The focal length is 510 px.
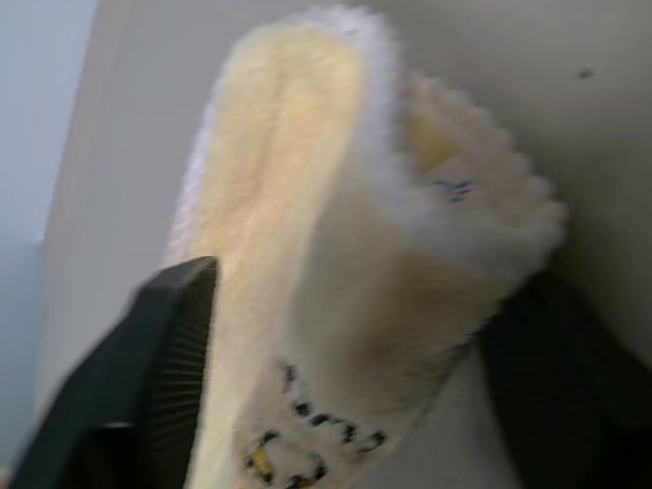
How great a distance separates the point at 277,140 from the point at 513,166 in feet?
0.21

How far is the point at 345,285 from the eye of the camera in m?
0.08

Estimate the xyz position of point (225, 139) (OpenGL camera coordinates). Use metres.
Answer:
(-0.028, 0.029, -0.138)

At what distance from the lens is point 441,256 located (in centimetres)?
6.7

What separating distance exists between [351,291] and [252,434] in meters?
0.05

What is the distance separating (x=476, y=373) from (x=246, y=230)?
7.7cm

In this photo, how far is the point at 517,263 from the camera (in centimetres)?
7.1

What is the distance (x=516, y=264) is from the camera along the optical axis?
0.07 m

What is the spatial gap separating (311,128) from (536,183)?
0.06 metres

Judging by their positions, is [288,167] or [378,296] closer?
[378,296]

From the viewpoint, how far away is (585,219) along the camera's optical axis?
0.08m

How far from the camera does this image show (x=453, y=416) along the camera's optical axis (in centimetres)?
9.4

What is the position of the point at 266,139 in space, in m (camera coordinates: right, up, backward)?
(-0.015, 0.028, -0.132)

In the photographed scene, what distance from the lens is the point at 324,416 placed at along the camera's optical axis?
0.311 feet

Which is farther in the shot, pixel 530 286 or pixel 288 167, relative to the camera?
pixel 288 167

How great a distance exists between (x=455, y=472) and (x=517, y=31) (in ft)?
0.25

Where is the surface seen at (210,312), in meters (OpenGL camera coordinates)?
(-0.022, -0.013, -0.096)

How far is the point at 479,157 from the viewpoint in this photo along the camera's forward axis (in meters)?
0.08

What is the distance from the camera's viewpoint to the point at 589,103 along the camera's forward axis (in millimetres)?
79
